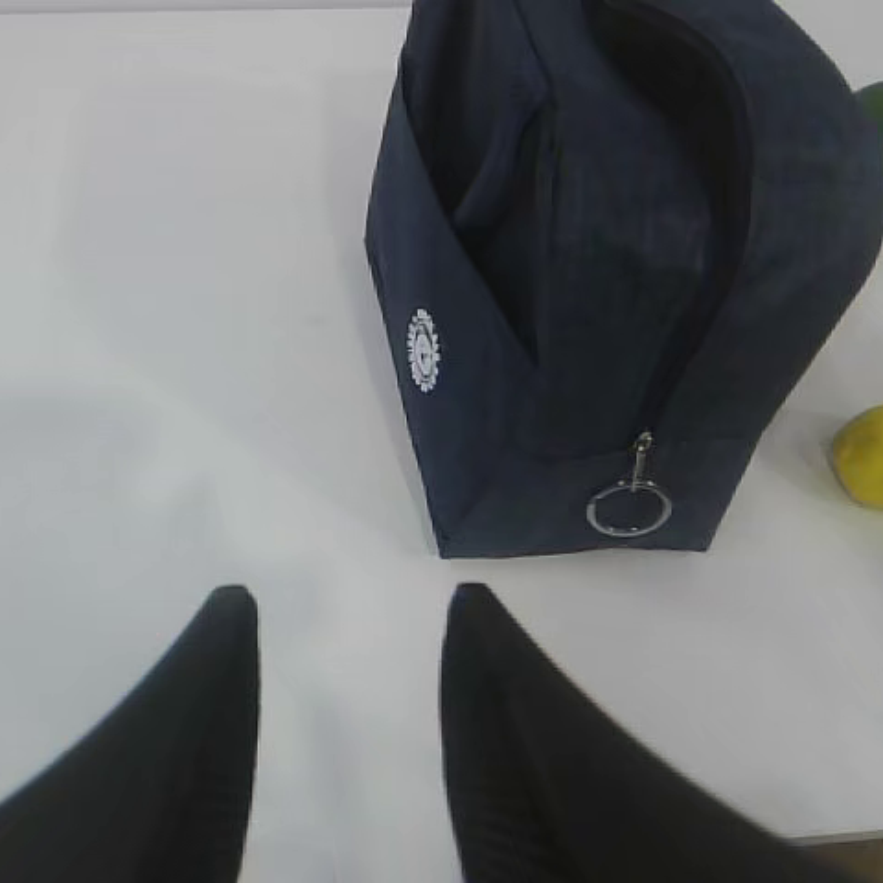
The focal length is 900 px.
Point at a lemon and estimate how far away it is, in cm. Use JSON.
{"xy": [878, 446], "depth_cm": 38.5}
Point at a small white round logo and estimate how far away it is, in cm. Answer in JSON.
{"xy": [420, 332], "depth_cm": 36.1}
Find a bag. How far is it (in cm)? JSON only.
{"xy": [630, 201], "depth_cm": 25.8}
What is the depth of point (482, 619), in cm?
10.6
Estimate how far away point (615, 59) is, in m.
0.27
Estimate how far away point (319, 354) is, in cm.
44.1
